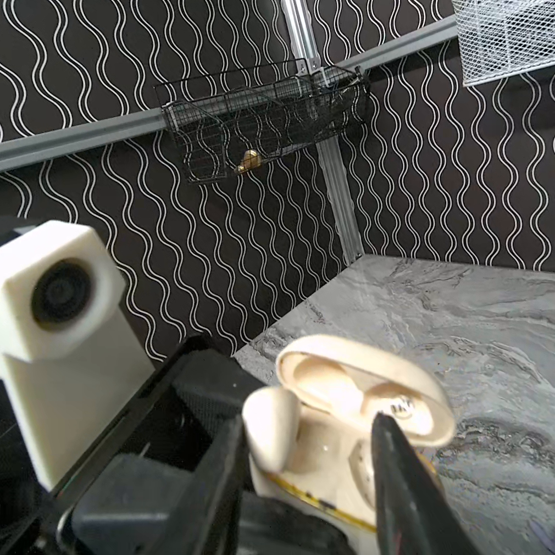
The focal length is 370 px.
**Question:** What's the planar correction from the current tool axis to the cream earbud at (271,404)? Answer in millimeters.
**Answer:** left 9 mm / up 8 mm

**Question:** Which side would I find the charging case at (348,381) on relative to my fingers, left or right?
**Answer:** right

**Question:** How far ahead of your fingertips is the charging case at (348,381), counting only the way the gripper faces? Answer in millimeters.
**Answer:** approximately 17 mm

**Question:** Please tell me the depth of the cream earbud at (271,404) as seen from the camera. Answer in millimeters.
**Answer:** approximately 94 mm

